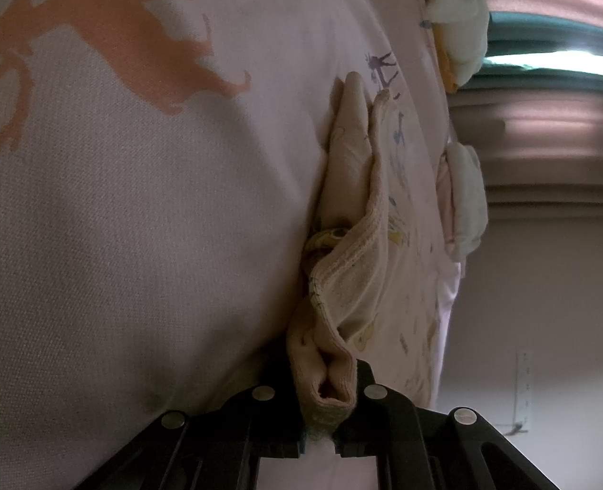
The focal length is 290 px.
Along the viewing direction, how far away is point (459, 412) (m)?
0.062
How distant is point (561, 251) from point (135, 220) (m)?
1.903
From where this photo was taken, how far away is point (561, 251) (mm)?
1193
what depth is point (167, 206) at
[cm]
6.5
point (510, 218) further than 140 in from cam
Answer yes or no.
no
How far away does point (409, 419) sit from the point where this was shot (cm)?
6.3
